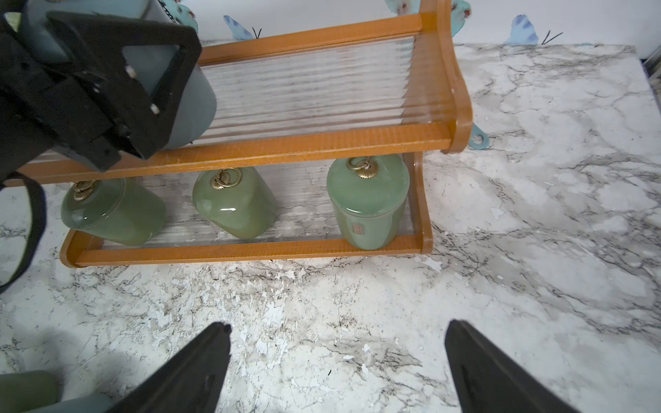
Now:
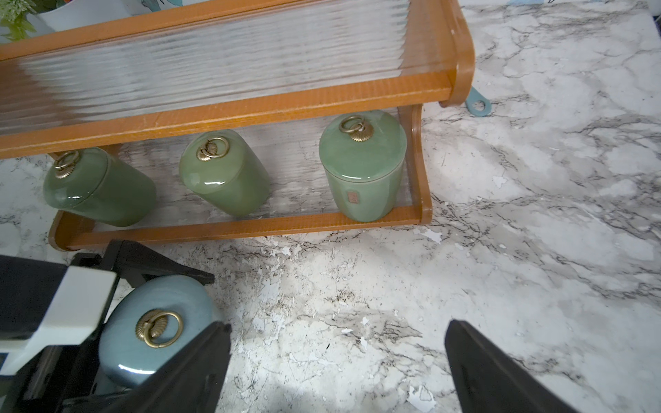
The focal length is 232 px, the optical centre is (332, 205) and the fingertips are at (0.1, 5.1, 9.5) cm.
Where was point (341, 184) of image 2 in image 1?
[347, 217]
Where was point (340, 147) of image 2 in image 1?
[346, 181]
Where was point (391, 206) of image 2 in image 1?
[394, 235]
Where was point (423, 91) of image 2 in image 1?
[426, 141]
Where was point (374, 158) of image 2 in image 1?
[379, 195]
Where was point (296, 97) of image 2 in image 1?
[309, 140]
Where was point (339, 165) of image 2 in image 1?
[345, 198]
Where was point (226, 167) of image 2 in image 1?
[238, 195]
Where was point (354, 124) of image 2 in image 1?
[361, 162]
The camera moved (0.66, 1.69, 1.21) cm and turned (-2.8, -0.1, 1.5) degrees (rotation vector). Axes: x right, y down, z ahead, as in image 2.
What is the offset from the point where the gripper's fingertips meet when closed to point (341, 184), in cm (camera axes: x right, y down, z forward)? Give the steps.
In image 1: (347, 217)
Lens distortion: small, but non-square pixels can throw off triangulation
Depth ≈ 20.4 cm
Right of the camera = (x − centre x) × depth ÷ focal length = (341 − 332) × 20.4 ÷ 232 = 0.8 cm
Down from the camera = (y − centre y) × depth ÷ focal length = (184 − 205) × 20.4 ÷ 232 = -1.8 cm
Offset = (right, down, depth) − fingertips = (0.8, -1.8, 20.4) − (0.1, 5.1, 9.5) = (0.7, -6.9, 10.9) cm
Between the fingers? no
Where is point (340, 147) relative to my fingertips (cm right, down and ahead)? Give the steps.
In image 1: (346, 181)
Lens distortion: small, but non-square pixels can throw off triangulation
Depth ≈ 20.1 cm
Right of the camera ≈ 0.7 cm
Down from the camera ≈ -4.6 cm
Offset = (right, down, depth) − fingertips = (0.7, -4.6, 20.1) − (0.1, 5.1, 9.5) = (0.6, -9.7, 10.6) cm
Between the fingers? no
